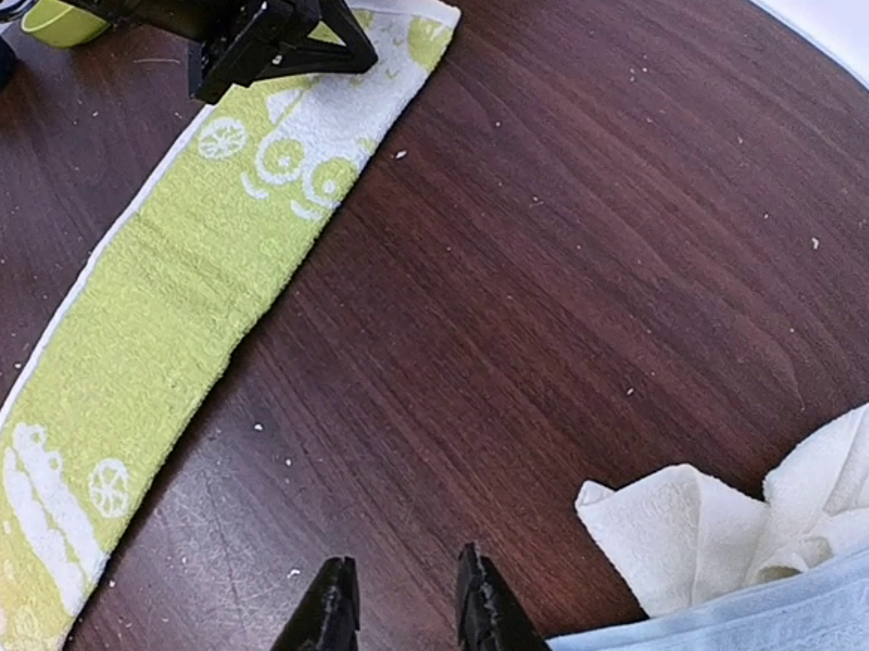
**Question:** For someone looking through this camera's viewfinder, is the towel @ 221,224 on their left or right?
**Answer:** left

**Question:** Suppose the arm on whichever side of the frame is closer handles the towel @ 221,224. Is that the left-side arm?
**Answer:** yes

